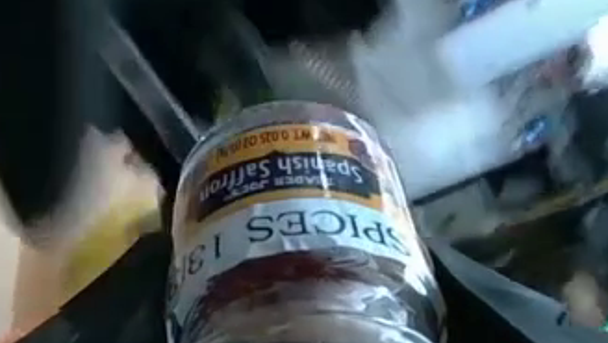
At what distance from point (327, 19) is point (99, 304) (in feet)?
0.45

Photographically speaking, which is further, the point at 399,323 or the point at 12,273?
the point at 12,273

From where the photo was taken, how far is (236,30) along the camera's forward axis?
0.17 metres

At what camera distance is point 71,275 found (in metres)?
0.42

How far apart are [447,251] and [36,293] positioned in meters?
0.37

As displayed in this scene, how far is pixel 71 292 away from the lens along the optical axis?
42.4 cm

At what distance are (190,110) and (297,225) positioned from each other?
0.320 ft

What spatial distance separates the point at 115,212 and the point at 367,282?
36.8 cm

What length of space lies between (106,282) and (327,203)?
3.3 centimetres

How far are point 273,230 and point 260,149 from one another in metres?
0.02

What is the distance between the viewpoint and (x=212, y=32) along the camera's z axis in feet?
0.55

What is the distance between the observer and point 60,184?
88 mm

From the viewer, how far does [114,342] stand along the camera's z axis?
66 millimetres

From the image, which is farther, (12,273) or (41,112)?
(12,273)

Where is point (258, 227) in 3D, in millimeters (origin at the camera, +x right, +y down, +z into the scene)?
(-6, 8, 83)

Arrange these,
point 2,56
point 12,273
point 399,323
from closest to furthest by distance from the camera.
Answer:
point 399,323, point 2,56, point 12,273

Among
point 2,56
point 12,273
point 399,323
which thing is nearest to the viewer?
point 399,323

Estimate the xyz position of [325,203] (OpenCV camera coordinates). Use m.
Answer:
(0.003, 0.004, 0.086)

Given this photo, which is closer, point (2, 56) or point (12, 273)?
point (2, 56)

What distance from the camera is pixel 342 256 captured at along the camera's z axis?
0.08 m

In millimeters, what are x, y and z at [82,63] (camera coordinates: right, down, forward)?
(-36, -18, 95)

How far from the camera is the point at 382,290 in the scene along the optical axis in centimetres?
7.8

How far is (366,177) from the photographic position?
0.309ft
